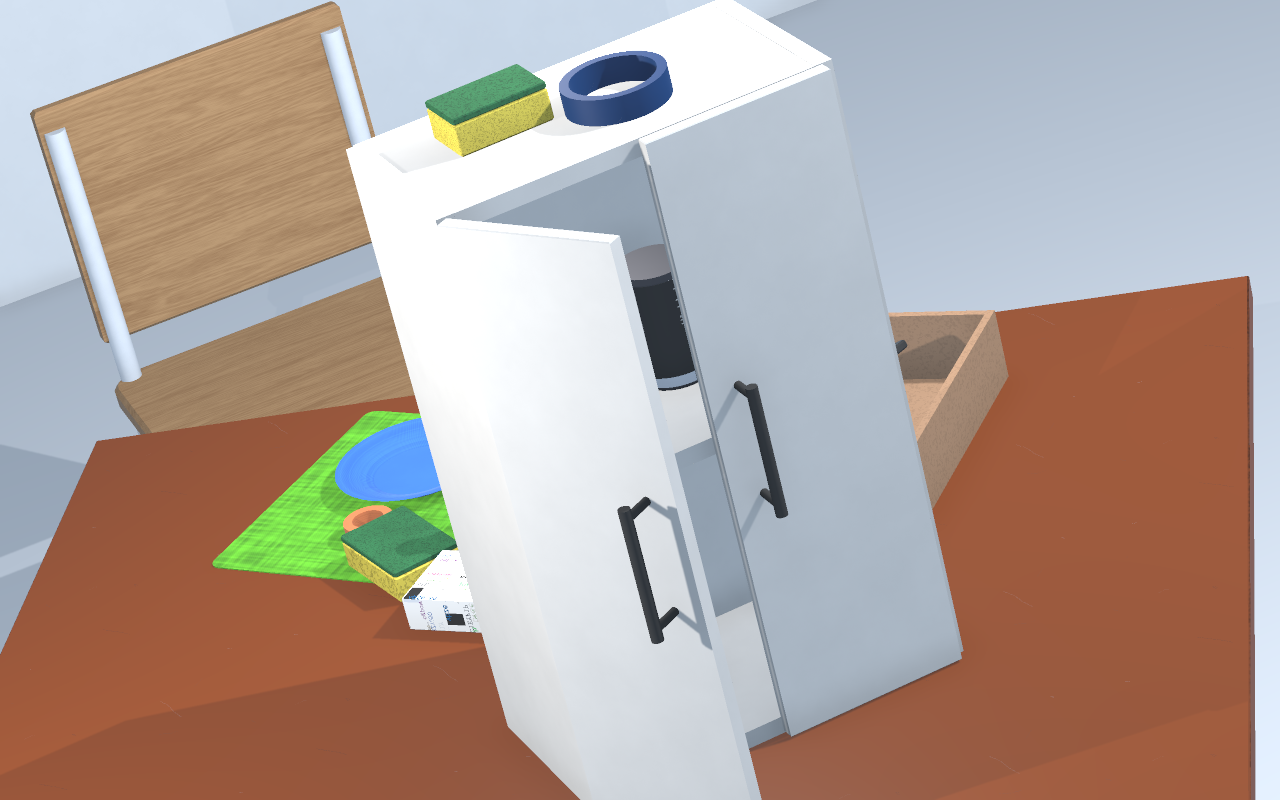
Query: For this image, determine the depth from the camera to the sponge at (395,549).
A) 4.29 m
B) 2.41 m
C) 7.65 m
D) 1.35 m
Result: A)
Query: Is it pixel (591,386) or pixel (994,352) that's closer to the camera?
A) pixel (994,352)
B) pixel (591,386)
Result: B)
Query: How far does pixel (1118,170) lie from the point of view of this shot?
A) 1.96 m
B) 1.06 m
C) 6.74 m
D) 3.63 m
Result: C)
